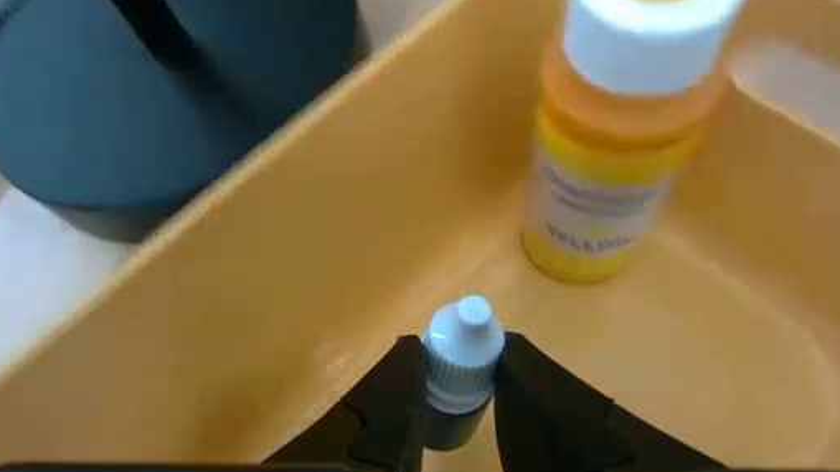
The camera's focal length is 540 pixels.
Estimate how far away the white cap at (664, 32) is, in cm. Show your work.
Physical span: about 2.6 cm
Opposite edges: (565, 32), (726, 32)
Apparent span = 726 - 565 = 161 px
Depth = focal length * physical span / apparent span = 540 * 2.6 / 161 = 8.7 cm
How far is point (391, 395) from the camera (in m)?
0.077
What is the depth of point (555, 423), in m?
0.069
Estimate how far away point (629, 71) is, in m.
0.090
